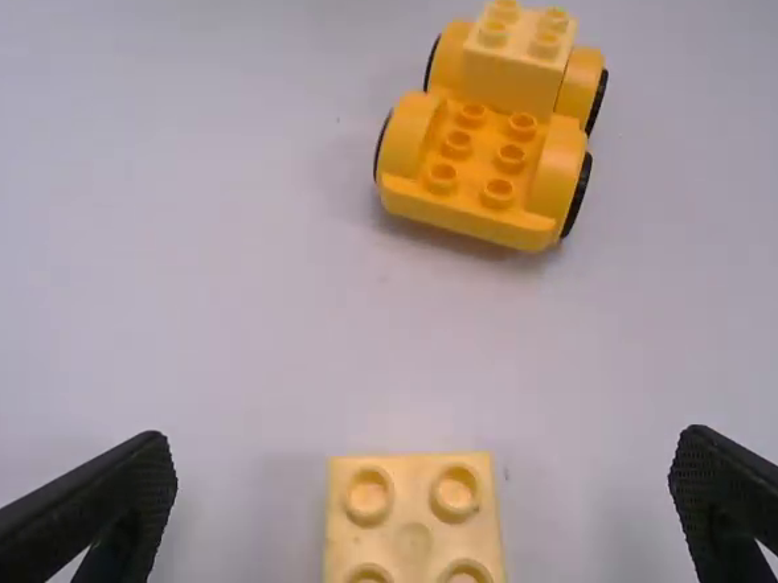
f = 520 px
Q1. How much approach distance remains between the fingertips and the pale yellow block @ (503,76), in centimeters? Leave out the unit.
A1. 10.7

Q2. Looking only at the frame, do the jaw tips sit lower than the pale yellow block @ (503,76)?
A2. yes

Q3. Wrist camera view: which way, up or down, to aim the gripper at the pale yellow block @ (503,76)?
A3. up

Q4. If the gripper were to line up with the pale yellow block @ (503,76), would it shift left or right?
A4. right

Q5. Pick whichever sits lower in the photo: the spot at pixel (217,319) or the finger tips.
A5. the finger tips

